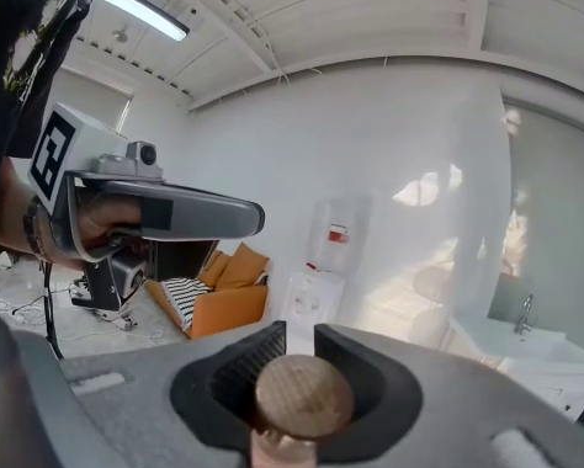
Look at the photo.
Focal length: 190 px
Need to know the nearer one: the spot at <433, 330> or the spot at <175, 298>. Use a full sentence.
Of the spot at <433, 330> and the spot at <175, 298>, the one in front from the camera's view is the spot at <433, 330>.
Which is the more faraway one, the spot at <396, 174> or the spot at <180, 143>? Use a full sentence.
Checking the spot at <396, 174> against the spot at <180, 143>, the farther from the camera turns out to be the spot at <180, 143>.
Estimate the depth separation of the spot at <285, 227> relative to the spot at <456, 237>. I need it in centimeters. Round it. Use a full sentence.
From the camera, the spot at <285, 227> is more distant than the spot at <456, 237> by 67 cm.
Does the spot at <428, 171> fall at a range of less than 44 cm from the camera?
no
